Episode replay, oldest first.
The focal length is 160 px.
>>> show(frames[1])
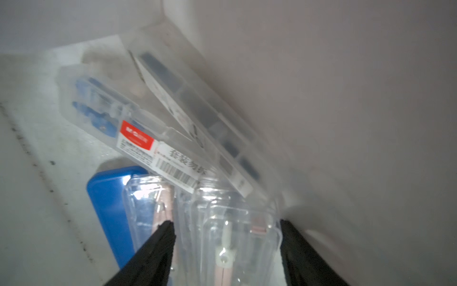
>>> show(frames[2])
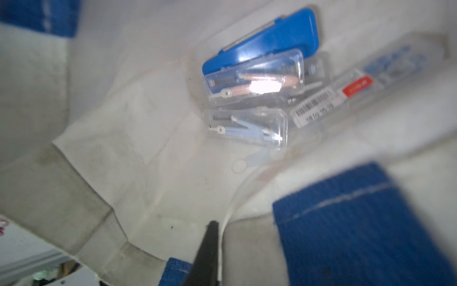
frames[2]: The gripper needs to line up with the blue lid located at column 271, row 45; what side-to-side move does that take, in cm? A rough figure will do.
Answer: right 5
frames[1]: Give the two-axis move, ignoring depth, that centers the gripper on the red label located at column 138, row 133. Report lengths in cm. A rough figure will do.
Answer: left 5; up 5
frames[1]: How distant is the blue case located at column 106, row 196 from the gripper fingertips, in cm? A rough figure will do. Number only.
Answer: 10
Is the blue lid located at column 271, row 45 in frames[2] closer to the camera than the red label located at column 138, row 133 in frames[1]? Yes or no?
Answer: no
